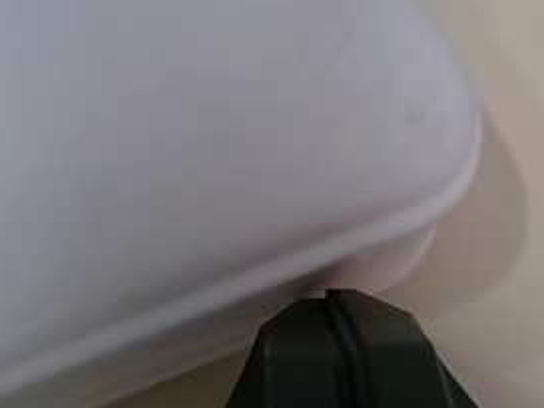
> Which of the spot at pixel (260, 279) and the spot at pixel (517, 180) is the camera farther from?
the spot at pixel (517, 180)
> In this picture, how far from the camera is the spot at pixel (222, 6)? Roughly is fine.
0.09 meters
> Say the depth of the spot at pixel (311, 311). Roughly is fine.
0.07 meters
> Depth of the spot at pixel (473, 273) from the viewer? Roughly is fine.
0.11 meters
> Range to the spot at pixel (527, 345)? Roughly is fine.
0.10 meters
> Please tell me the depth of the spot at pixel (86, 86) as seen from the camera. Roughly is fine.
0.09 meters
